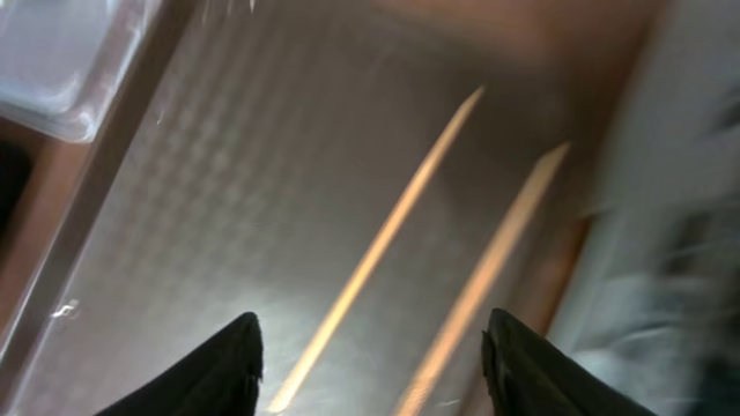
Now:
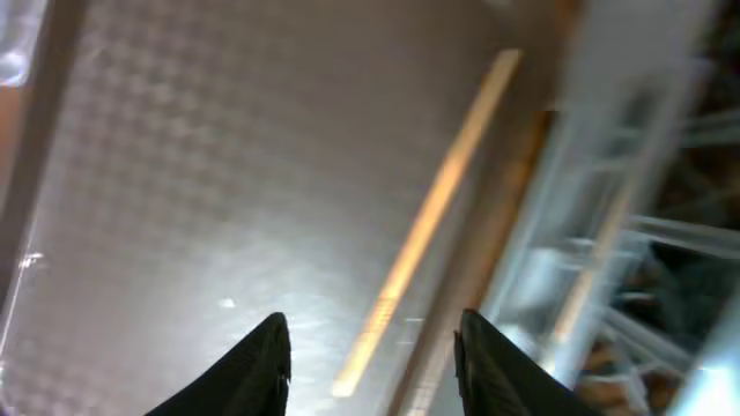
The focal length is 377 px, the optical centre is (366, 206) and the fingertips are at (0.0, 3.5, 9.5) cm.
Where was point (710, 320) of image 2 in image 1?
out of view
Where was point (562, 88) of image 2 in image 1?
[603, 190]
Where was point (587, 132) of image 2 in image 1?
[637, 232]
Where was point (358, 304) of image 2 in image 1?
[389, 385]
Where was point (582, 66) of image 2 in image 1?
[625, 169]
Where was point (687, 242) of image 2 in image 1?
out of view
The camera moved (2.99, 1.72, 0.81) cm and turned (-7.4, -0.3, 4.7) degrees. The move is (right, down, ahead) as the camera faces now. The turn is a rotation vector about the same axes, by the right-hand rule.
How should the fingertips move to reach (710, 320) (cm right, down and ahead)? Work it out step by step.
Same point in image 1: out of view, so can't triangulate
Depth: about 21.0 cm
Right of the camera: about 19.4 cm
Down from the camera: about 6.5 cm
Offset = (right, down, depth) - fingertips = (19.4, 6.5, 21.0) - (0.0, 3.5, 9.5) = (19.4, 3.0, 11.5) cm
If I closed now, would that point be between the fingertips? no
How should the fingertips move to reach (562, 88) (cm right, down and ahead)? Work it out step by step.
Same point in image 1: (603, 190)
Lens distortion: small
Without the rotation = (603, 190) rotated by (7.4, 0.3, -4.7) degrees = (606, 121)
Parallax in x = 606 - 562 = 44 px
Pixels from centre = 606 - 366 = 240 px
Depth = (focal length * move right - pixels from centre * move ahead) / parallax = (377 * 2.99 - 240 * 0.81) / 44 = (1127.23 - 194.4) / 44 = 932.83 / 44 = 21.2 cm
Right of the camera: about 11.1 cm
Down from the camera: about -6.8 cm
Offset = (right, down, depth) - fingertips = (11.1, -6.8, 21.2) - (0.0, 3.5, 9.5) = (11.1, -10.3, 11.7) cm
If I closed now, would that point be between the fingertips? no
